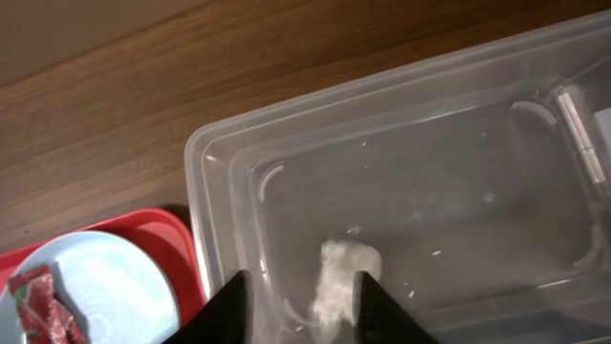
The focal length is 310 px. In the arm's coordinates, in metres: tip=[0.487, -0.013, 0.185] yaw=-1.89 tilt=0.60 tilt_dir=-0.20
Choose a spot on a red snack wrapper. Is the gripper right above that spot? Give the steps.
Red snack wrapper: pixel (50, 325)
Where the gripper would land: (320, 245)
Gap right in the picture ≈ -0.250 m
Gap up in the picture ≈ -0.074 m
Picture right, in the arm's axes = (cos(yaw), sin(yaw)) = (cos(-1.89), sin(-1.89)) = (-0.314, -0.949)
Picture up, in the arm's axes = (-sin(yaw), cos(yaw)) = (0.949, -0.314)
Move = gap right * picture right + gap up * picture up = -0.250 * (-0.314, -0.949) + (-0.074) * (0.949, -0.314) = (0.008, 0.260) m
New position = tip + move = (0.487, -0.013) + (0.008, 0.260) = (0.495, 0.247) m
Length of the move = sqrt(0.008^2 + 0.260^2) = 0.260 m
Lined up (within 0.02 m)? 0.260 >= 0.02, so no
